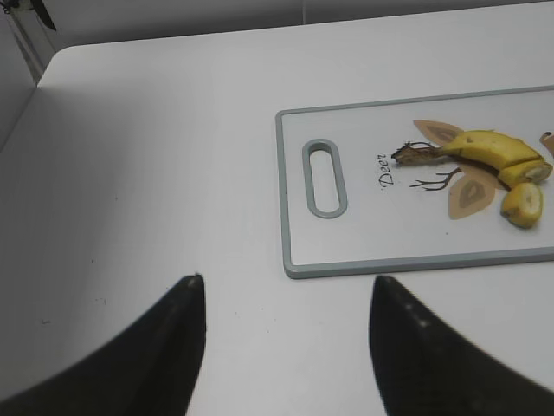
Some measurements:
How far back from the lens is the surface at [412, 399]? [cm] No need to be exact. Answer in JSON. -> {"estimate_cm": 9}
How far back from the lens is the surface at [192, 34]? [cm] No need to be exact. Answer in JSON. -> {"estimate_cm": 69}
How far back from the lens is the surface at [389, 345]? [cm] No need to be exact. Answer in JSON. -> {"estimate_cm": 10}
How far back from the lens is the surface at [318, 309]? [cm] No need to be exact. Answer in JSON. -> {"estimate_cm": 36}
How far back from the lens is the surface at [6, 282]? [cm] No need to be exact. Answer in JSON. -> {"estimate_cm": 40}
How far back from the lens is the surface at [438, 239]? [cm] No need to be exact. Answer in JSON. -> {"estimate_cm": 39}
